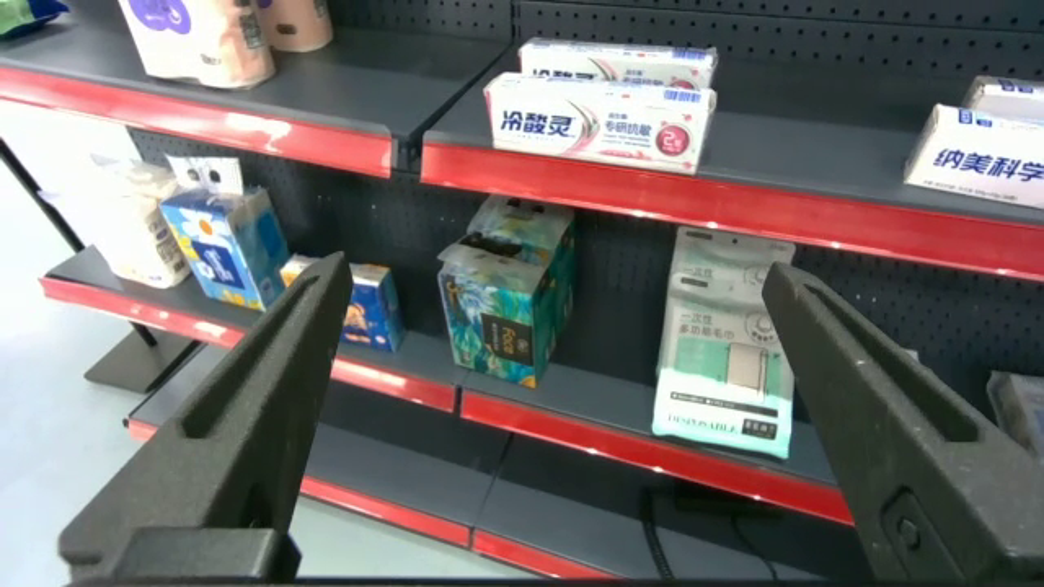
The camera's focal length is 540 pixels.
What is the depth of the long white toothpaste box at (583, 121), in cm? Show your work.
Actual span ≈ 18.9 cm
Edge pixels: (489, 114), (705, 132)
Span in the image = sqrt((705 - 489)^2 + (132 - 114)^2) = 217 px
Depth = focal length * actual span / span in the image = 540 * 18.9 / 217 = 47.0 cm
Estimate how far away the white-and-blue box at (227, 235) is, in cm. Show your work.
Actual span ≈ 19.1 cm
Edge pixels: (211, 194), (255, 308)
Span in the image = sqrt((255 - 211)^2 + (308 - 194)^2) = 122 px
Depth = focal length * actual span / span in the image = 540 * 19.1 / 122 = 84.5 cm
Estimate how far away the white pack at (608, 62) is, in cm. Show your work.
Actual span ≈ 19.2 cm
Edge pixels: (519, 57), (714, 70)
Span in the image = sqrt((714 - 519)^2 + (70 - 57)^2) = 195 px
Depth = focal length * actual span / span in the image = 540 * 19.2 / 195 = 53.2 cm
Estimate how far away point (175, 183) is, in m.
0.876
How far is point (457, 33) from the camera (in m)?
0.739
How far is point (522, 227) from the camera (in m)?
0.733
